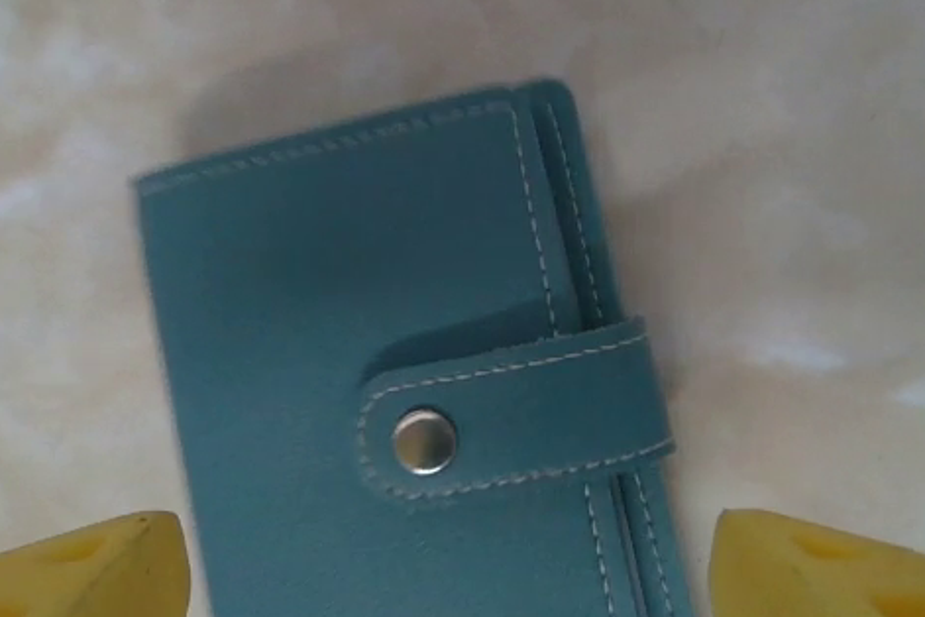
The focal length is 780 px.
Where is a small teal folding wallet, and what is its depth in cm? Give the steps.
Pixel: (425, 433)
Edges: (188, 476), (657, 385)
Size in pixels = sqrt((657 - 188)^2 + (476 - 385)^2) = 478 px
Real size ≈ 7.7 cm
Depth = focal length * real size / size in pixels = 780 * 7.7 / 478 = 12.6 cm
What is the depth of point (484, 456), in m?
0.116
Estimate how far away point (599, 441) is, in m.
0.114
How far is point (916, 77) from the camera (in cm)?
12.3
